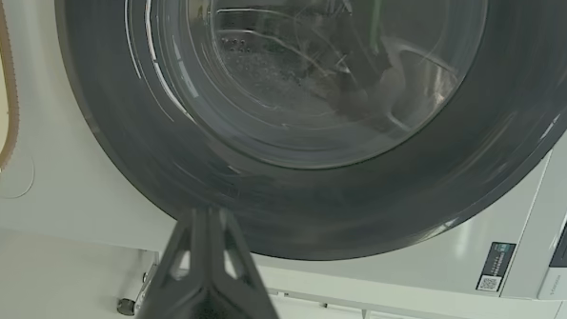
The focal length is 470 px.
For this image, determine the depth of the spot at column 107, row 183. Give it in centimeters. about 51.9 cm
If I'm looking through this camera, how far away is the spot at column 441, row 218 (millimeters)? about 466 mm
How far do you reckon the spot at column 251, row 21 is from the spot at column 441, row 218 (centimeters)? about 26.7 cm
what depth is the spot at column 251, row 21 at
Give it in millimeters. about 474 mm
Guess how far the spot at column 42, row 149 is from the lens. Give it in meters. about 0.505 m
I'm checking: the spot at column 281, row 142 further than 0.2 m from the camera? yes
